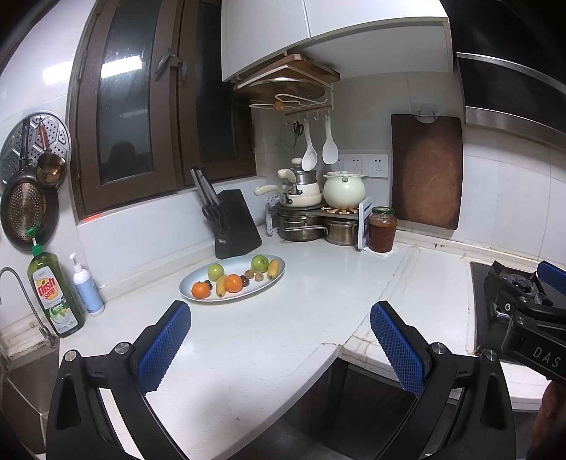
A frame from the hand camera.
How much distance separates the camera from the spot at pixel 335,393? -> I'd estimate 41.5 cm.
How far into the scene is the spot at pixel 248,178, counting from the camera? -> The depth is 90.7 cm.
Compare the spot at pixel 362,90 with the spot at pixel 332,170: which one is closer to the camera? -> Pretty sure it's the spot at pixel 362,90.
Which of the spot at pixel 150,331 and the spot at pixel 435,309 is at the front, depth-wise? -> The spot at pixel 150,331 is the nearer one.
The spot at pixel 211,59 — depth? -> 63.7 cm or so.
distance the spot at pixel 332,170 and the spot at pixel 435,309 -> About 67.7 cm.
